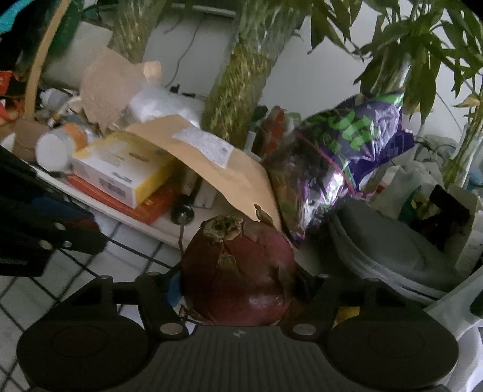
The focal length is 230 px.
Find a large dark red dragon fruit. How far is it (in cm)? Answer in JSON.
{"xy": [238, 266], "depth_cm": 10.0}
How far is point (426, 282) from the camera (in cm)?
15.6
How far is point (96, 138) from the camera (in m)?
0.254
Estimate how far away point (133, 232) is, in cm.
19.8
